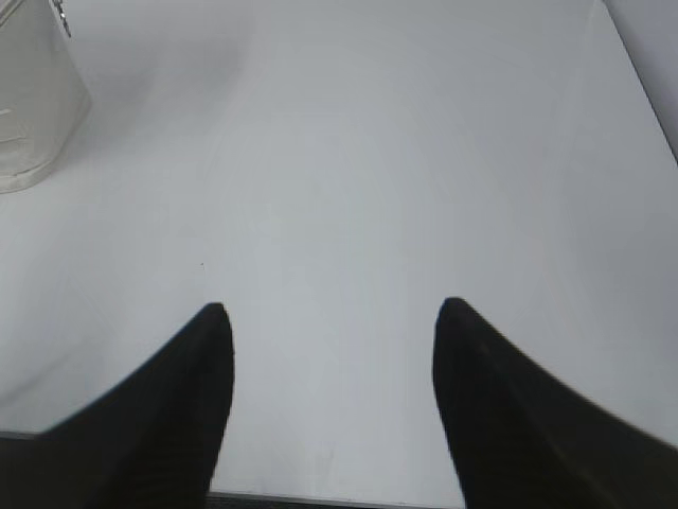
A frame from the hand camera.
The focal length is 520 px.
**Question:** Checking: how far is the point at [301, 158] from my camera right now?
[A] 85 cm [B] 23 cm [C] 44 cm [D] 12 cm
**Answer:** [C] 44 cm

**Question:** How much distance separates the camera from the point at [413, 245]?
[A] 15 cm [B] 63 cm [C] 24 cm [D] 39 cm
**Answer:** [D] 39 cm

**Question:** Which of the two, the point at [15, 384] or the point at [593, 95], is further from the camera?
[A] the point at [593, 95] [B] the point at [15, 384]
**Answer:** [A] the point at [593, 95]

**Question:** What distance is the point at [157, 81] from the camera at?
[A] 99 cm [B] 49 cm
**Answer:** [B] 49 cm

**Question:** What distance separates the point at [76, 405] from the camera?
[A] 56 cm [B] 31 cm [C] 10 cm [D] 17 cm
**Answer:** [B] 31 cm

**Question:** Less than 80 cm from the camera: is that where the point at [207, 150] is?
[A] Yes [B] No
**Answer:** [A] Yes

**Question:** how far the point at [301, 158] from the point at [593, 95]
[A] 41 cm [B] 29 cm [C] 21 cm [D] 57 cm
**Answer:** [B] 29 cm

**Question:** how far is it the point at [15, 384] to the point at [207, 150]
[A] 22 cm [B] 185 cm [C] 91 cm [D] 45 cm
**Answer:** [A] 22 cm

